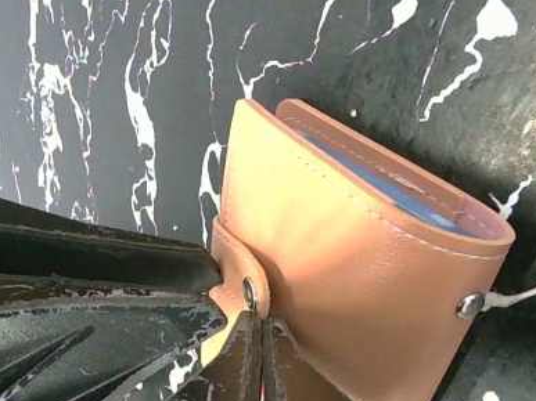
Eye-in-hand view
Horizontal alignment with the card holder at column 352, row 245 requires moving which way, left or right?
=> Right, judging by the image.
